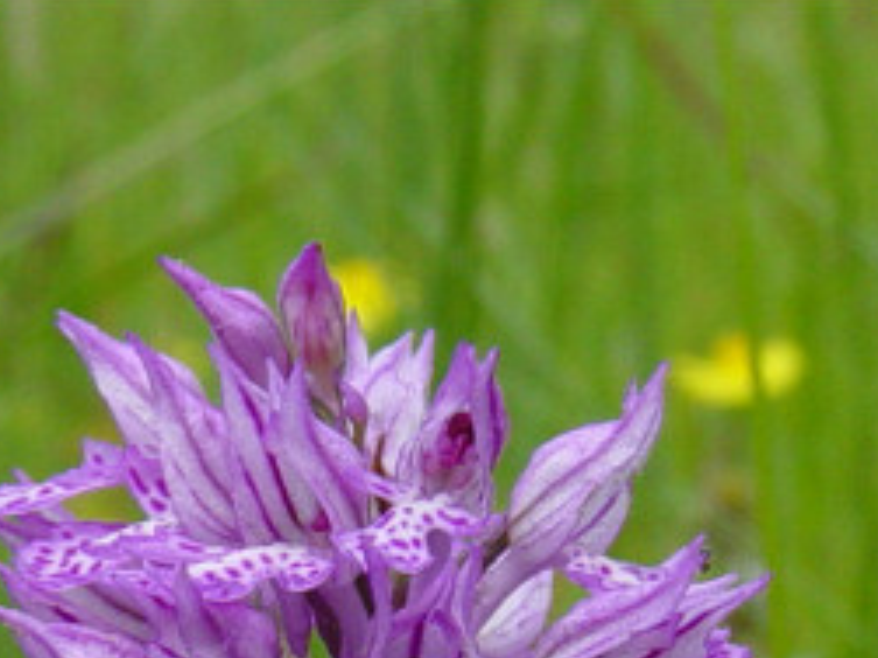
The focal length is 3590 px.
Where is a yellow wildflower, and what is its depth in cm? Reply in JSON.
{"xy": [739, 372], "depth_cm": 36.6}
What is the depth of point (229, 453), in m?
0.166
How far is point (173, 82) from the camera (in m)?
0.507
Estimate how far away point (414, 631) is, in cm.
16.1
